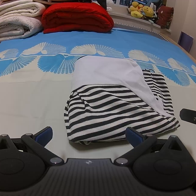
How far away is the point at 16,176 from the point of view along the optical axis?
0.035 m

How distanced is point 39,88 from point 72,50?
1.005 ft

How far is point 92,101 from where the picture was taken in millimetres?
247

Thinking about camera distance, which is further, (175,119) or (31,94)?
(31,94)

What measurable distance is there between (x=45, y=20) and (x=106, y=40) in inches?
19.93

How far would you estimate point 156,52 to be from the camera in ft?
2.280

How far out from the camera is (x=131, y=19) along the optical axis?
112.1cm

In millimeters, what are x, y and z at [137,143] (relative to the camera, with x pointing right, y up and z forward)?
(43, -48, 108)

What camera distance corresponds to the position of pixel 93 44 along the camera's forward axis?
620 mm

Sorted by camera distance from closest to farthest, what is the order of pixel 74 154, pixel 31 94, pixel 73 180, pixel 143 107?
pixel 73 180 → pixel 74 154 → pixel 143 107 → pixel 31 94

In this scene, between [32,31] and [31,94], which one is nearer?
[31,94]

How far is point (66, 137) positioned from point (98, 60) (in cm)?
23.7

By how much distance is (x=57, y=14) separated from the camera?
2.031ft

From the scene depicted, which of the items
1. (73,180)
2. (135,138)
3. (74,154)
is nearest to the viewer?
(73,180)

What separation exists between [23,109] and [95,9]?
0.827m

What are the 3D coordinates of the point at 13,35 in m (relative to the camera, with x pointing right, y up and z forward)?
(-0.713, 0.554, 0.648)

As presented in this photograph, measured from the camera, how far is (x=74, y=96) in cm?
25.8

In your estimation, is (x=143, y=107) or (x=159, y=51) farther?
(x=159, y=51)

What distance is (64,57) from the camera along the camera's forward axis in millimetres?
478

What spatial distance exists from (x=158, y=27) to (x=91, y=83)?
157.3 centimetres

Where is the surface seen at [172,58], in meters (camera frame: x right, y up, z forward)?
(0.578, 0.300, 0.683)

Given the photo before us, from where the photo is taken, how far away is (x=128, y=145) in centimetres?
24.2

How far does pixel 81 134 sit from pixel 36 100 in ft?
0.626
